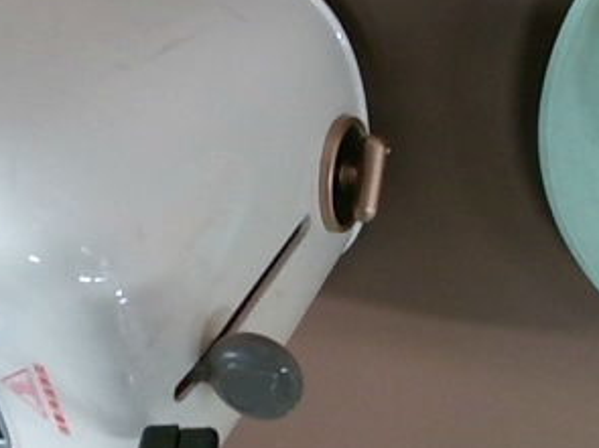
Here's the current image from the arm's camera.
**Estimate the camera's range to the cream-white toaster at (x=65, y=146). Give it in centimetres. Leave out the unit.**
17.6

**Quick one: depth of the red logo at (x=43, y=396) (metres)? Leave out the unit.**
0.187

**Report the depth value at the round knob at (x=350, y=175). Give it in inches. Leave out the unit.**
10.3

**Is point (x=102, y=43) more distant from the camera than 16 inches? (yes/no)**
no

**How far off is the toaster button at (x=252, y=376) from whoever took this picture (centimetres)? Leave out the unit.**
18.6

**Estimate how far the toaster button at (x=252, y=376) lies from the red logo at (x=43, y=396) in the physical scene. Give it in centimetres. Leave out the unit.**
5.1

